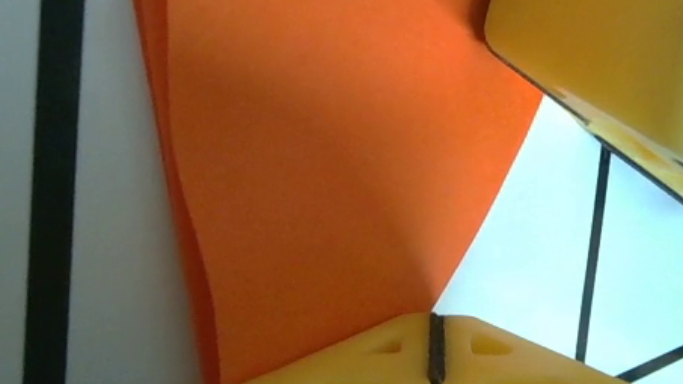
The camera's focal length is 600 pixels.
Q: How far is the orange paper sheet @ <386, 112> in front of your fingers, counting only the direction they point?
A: 10 millimetres.
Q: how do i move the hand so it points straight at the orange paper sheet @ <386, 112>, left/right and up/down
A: Left by 8 millimetres / up by 36 millimetres.
